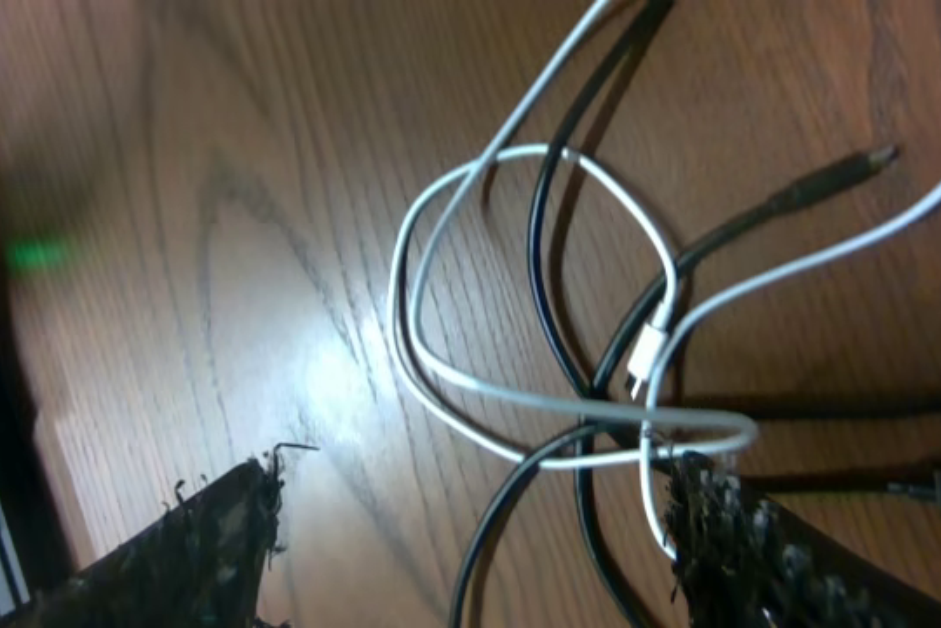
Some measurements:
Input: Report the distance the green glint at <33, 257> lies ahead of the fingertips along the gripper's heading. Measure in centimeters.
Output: Roughly 19.6 centimeters.
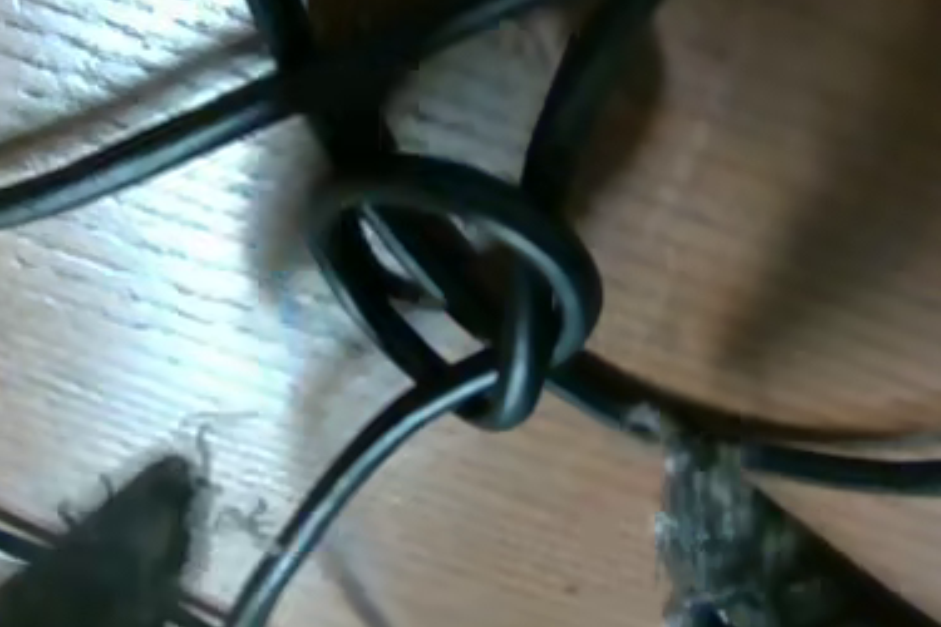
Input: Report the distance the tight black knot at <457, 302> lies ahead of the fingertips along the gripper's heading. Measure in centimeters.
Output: Roughly 1.3 centimeters.
